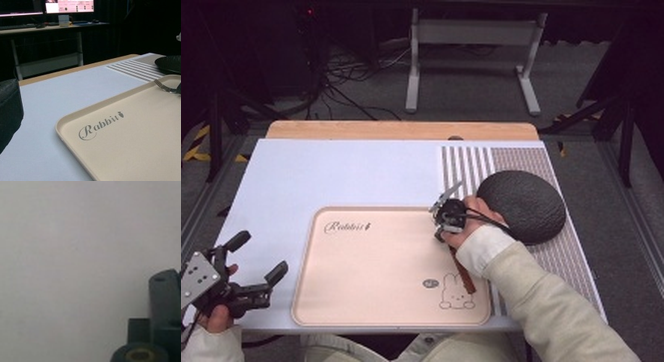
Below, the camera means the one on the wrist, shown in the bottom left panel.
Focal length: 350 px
Q1. In this picture, how far from the camera is point (139, 301) in m?
A1. approximately 0.115 m

Q2. How far does the camera sit from point (57, 218) in m?
A2. approximately 0.124 m

Q3. How far away does point (92, 296) sit from the point where this was shot in m?
A3. approximately 0.117 m

Q4. What's the camera depth reading for point (2, 351) in m?
A4. approximately 0.120 m

